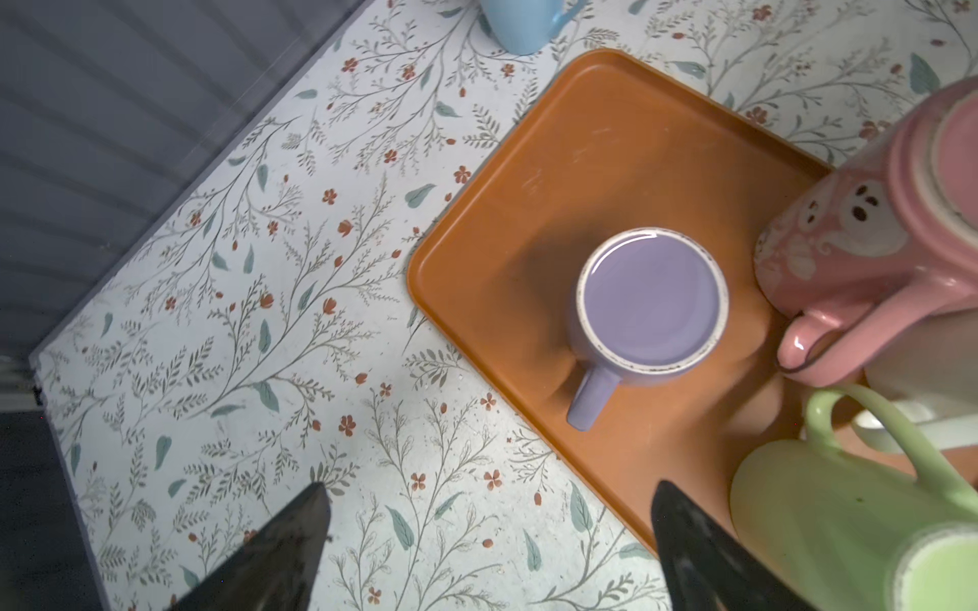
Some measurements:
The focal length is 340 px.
I want to touch the blue mug at column 524, row 22. How should I move, in my own frame? Report lengths in cm.
Answer: 3.4 right, 15.8 up and 29.8 forward
Still short of the purple mug at column 647, row 325 after the jaws advance 4 centimeters straight ahead? Reply YES or NO.
Answer: YES
is the orange tray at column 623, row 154 left of the jaws
Reply YES or NO.
Answer: NO
From the hand camera, give the orange tray's vertical offset from the gripper centerline. Report lengths in cm.
Answer: 6.5 up
Please check if the fingers are aligned to the purple mug at column 647, row 325 within 3.5 centimeters. Reply YES or NO.
Answer: NO
